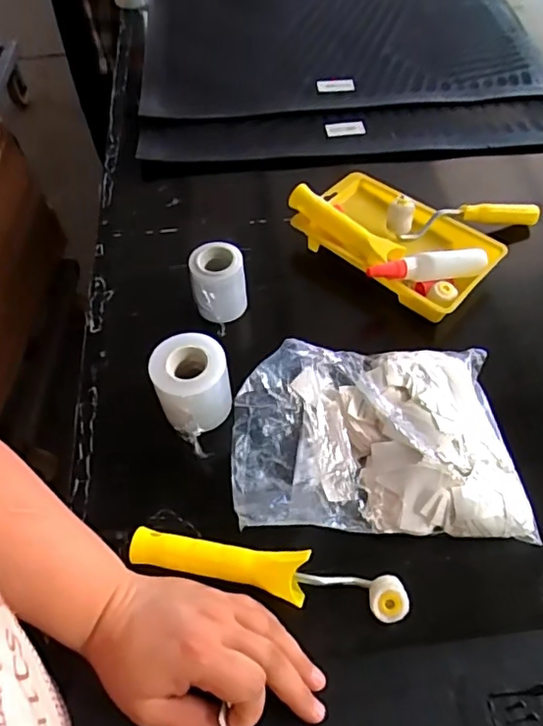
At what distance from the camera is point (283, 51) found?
0.84 meters

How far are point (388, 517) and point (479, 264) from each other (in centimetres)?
28.4

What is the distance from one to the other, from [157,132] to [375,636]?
0.65 meters

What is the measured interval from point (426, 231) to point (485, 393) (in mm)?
201

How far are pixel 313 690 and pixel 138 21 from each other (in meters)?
1.02

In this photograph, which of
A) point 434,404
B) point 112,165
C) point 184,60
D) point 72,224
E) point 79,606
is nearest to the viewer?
point 79,606

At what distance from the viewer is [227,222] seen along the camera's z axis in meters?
0.66

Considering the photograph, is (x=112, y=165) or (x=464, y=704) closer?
(x=464, y=704)

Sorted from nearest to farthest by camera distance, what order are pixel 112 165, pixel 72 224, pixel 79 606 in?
pixel 79 606
pixel 112 165
pixel 72 224

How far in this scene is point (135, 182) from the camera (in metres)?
0.71

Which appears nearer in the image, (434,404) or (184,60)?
(434,404)

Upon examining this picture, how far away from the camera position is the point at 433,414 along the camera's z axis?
451mm

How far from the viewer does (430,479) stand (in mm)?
420

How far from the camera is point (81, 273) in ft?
5.15

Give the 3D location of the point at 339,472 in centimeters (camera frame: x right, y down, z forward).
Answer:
(5.0, 8.1, 41.3)

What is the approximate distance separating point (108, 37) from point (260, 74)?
830 millimetres

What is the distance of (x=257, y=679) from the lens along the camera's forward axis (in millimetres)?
336

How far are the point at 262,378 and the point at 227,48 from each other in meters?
0.59

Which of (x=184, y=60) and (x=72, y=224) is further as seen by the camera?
(x=72, y=224)

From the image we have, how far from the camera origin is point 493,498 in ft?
1.38

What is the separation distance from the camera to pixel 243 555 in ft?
1.35

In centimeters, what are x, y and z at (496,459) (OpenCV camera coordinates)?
(18.0, 7.7, 44.1)

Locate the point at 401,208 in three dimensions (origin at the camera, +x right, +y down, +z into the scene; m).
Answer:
(0.135, -0.160, 0.580)
